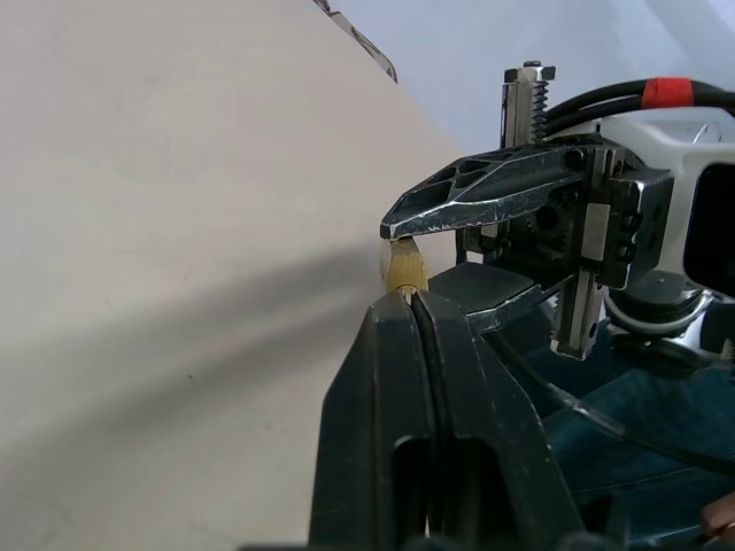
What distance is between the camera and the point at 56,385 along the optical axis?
144 millimetres

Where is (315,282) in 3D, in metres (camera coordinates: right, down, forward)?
(-0.030, 0.003, 0.257)

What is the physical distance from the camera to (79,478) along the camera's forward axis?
136 mm

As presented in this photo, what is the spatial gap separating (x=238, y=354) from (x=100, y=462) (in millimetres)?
67

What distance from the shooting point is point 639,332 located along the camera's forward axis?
0.305 m

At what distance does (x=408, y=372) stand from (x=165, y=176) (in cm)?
19.6

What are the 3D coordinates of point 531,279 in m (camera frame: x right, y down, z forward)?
(0.053, 0.001, 0.148)

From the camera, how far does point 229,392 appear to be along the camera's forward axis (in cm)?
18.5

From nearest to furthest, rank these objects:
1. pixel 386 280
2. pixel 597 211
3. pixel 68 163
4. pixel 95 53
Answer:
1. pixel 386 280
2. pixel 597 211
3. pixel 68 163
4. pixel 95 53

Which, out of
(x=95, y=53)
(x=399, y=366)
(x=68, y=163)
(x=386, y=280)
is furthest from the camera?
(x=95, y=53)

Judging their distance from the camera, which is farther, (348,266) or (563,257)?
(348,266)

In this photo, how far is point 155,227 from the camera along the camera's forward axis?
202 millimetres

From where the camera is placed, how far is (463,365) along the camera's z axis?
0.068 meters

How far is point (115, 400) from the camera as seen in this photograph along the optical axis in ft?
0.505

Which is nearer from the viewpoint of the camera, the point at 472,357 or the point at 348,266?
the point at 472,357

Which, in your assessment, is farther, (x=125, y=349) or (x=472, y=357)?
(x=125, y=349)

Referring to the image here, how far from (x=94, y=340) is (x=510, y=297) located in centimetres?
14.2

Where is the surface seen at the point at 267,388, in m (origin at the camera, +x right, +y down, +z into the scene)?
(-0.044, 0.049, 0.198)

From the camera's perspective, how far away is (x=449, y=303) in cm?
8.4

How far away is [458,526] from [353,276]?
0.228 meters

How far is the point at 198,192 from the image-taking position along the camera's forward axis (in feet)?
0.753

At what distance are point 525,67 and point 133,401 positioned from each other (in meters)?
0.178

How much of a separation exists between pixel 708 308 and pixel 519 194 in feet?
0.776
